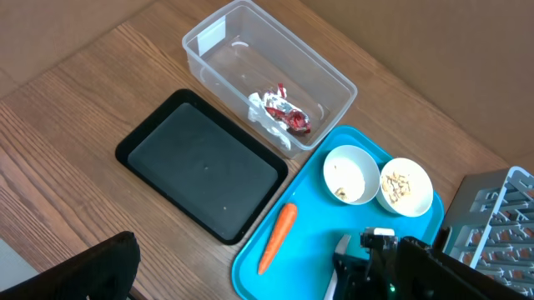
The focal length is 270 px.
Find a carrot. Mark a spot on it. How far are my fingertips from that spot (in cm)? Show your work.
Where the fingertips would meet: at (265, 246), depth ≈ 9.5 cm
Carrot: at (288, 213), depth ≈ 49.8 cm
Forward = object depth − fingertip depth = 49.8 − 9.5 = 40.3 cm
Right of the fingertips ≈ 3.8 cm
Down from the fingertips ≈ 8.2 cm
Distance = √(forward² + right² + down²) = √(40.3² + 3.8² + 8.2²) = 41.3 cm
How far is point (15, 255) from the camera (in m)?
0.421
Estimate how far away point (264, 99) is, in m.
0.542
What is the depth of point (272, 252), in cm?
48.0
